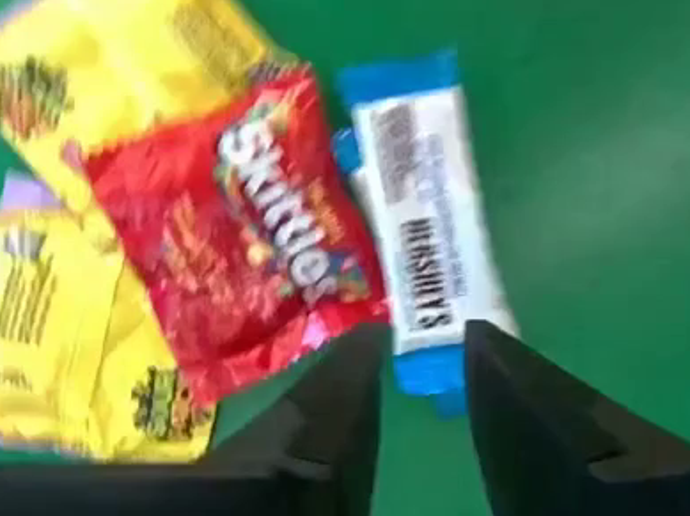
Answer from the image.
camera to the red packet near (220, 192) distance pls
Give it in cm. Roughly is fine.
Maybe 17 centimetres.
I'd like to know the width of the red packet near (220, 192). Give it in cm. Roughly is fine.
Something like 7 centimetres.
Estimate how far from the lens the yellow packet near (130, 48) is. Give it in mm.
About 169 millimetres from the camera.
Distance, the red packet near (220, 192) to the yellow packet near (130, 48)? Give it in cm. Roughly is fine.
Roughly 5 centimetres in a straight line.
